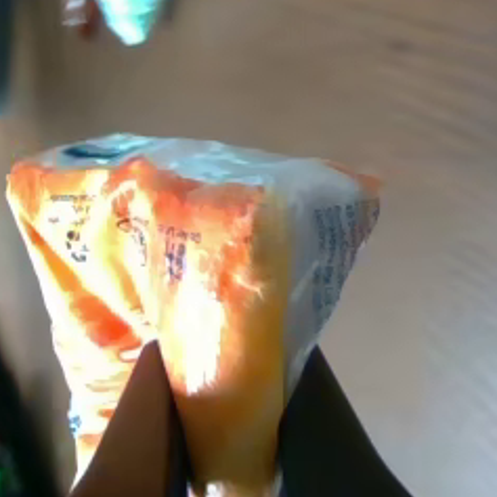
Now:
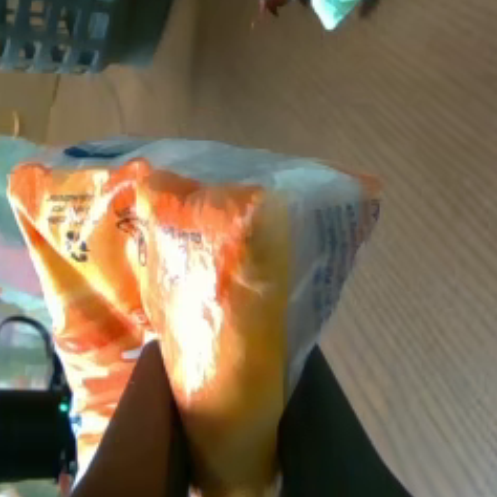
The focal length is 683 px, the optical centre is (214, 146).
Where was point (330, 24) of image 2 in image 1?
[134, 38]
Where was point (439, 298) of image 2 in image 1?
hidden
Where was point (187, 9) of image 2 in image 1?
[26, 50]
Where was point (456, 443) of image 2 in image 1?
hidden
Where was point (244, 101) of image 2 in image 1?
[89, 130]
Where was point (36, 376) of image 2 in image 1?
out of view
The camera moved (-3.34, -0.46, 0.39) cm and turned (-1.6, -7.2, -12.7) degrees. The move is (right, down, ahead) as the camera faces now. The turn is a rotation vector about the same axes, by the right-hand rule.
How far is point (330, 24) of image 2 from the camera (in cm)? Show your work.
Match in image 1: (134, 38)
Lens distortion: small
Corrected for the turn = (134, 38) rotated by (1.6, 7.2, 12.7) degrees = (247, 14)
Shift in x = 247 - 330 = -83 px
Pixels from centre = 247 - 214 = 33 px
Depth = (focal length · move right - pixels from centre · move ahead) / shift = (683 · (-3.34) - 33 · 0.39) / (-83) = (-2281.22 - 12.87) / (-83) = -2294.09 / (-83) = 27.6 cm
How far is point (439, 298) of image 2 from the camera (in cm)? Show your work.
Match in image 1: hidden, so can't triangulate
Depth ≈ 21.9 cm
